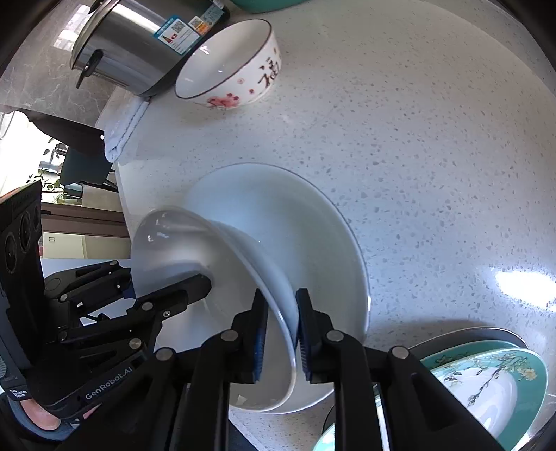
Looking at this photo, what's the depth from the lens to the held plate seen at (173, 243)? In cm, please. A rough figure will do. approx. 15 centimeters
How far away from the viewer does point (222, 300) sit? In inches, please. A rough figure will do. approx. 6 inches
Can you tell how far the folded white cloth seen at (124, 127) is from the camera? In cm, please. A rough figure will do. approx. 32 centimeters
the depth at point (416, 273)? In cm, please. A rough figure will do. approx. 12 centimeters
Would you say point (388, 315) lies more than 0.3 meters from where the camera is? no
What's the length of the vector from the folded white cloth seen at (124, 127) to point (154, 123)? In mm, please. approx. 105 millimeters
